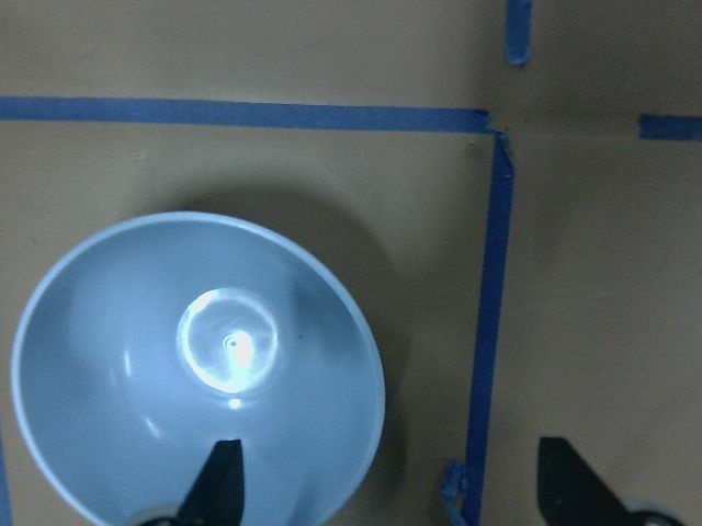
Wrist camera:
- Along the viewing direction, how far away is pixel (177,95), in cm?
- The depth is 21.3 cm.
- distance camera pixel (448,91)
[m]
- Pixel (448,91) sits about 0.210 m away.
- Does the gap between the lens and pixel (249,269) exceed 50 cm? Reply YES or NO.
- NO
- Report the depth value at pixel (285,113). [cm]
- Roughly 21.3 cm.
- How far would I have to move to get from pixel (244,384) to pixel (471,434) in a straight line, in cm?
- The distance is about 11.1 cm.
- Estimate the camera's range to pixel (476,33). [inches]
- Depth: 8.1 in.
